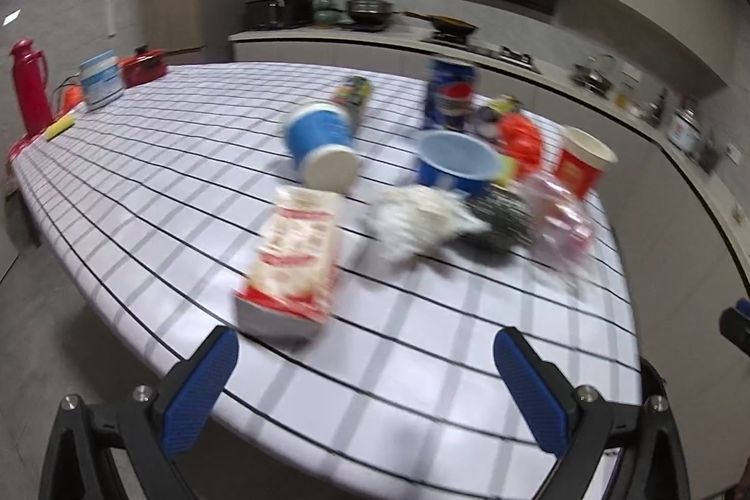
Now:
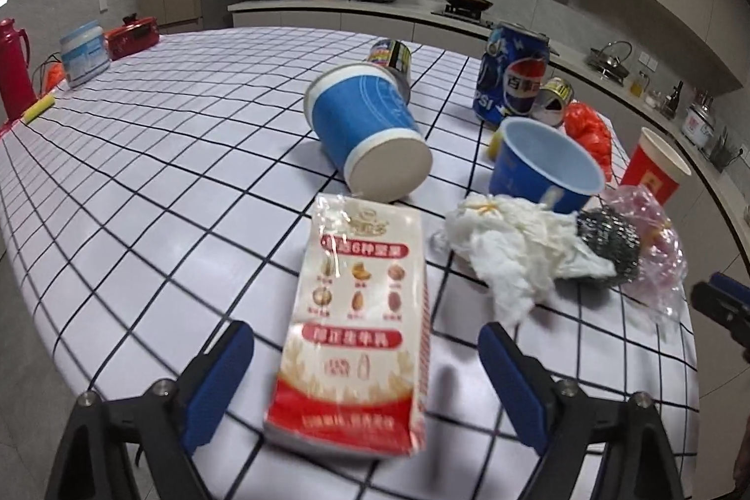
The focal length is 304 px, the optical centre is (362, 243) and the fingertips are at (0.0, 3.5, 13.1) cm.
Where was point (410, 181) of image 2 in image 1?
[344, 180]
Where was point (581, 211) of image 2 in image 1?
[475, 192]
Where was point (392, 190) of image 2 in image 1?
[331, 186]
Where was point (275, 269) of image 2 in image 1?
[251, 235]
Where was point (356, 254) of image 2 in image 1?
[296, 217]
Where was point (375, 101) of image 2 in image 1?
[321, 128]
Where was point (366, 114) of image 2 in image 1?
[314, 137]
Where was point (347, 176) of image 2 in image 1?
[304, 178]
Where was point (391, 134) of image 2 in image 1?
[326, 148]
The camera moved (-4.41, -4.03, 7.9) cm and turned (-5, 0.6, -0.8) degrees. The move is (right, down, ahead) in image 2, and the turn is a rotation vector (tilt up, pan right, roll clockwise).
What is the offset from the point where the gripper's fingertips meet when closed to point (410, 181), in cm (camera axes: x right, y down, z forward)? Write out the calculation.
Same point in image 1: (344, 180)
Lens distortion: small
Corrected for the turn = (344, 180) rotated by (5, -0.6, 0.8) degrees = (341, 151)
Parallax in x = 341 - 410 = -69 px
Pixels from centre = 341 - 362 = -21 px
Depth = (focal length × move right - pixels from centre × move ahead) / parallax = (304 × (-4.41) - (-21) × 7.9) / (-69) = (-1340.64 - (-165.9)) / (-69) = -1174.74 / (-69) = 17.0 cm
Right of the camera = (x - centre x) × depth / focal length = (410 - 362) × 17.0 / 304 = 2.7 cm
Down from the camera = (y - centre y) × depth / focal length = (181 - 243) × 17.0 / 304 = -3.5 cm
Offset = (right, down, depth) - fingertips = (2.7, -3.5, 17.0) - (0.0, 3.5, 13.1) = (2.7, -7.0, 3.9) cm
Between the fingers? no
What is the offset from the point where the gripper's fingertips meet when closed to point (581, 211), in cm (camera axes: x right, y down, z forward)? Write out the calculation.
Same point in image 1: (475, 192)
Lens distortion: too large to triangulate
Estimated depth ≈ 14.8 cm
Right of the camera ≈ 13.2 cm
Down from the camera ≈ -1.9 cm
Offset = (right, down, depth) - fingertips = (13.2, -1.9, 14.8) - (0.0, 3.5, 13.1) = (13.2, -5.4, 1.7) cm
Between the fingers? no
